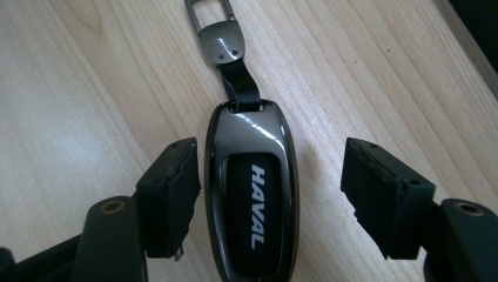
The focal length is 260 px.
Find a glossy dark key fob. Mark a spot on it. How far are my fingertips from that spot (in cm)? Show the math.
Where the fingertips would meet: pixel (268, 155), depth ≈ 11.2 cm
Glossy dark key fob: pixel (251, 168), depth ≈ 11.1 cm
Ahead = object depth - fingertip depth = 11.1 - 11.2 = -0.1 cm
Right of the fingertips ≈ -0.7 cm
Down from the fingertips ≈ 0.6 cm
Straight-line distance = √(ahead² + right² + down²) = √((-0.1)² + (-0.7)² + 0.6²) = 0.9 cm
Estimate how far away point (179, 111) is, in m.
0.128
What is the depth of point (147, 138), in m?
0.127
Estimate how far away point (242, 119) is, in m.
0.110
